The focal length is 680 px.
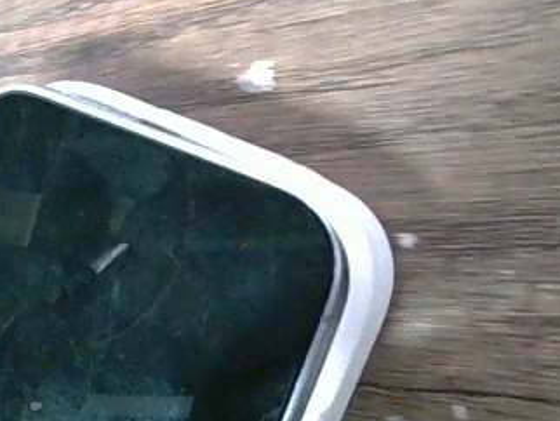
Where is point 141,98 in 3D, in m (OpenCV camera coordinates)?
(-0.025, -0.020, 0.123)

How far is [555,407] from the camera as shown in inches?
3.58

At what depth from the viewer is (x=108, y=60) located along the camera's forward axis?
0.414ft

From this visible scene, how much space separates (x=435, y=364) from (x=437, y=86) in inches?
1.54

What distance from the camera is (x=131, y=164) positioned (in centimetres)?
10.2

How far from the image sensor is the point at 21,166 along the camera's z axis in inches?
4.31

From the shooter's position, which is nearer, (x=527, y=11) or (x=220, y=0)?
(x=527, y=11)

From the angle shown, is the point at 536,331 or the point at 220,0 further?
the point at 220,0

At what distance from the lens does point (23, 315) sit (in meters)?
0.112

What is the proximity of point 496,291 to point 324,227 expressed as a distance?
0.025m

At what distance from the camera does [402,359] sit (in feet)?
0.330

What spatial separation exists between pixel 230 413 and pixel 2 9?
0.099 m

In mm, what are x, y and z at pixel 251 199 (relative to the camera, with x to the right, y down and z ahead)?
(-4, -2, 95)

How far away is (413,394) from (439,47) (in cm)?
4.9

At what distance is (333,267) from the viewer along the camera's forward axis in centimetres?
9.1

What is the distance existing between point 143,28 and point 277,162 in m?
0.038

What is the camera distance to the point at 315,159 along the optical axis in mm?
106

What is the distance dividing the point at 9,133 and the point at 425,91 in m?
0.066

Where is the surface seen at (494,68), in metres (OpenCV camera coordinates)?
(0.028, -0.019, 0.094)

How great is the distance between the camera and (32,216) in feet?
0.360
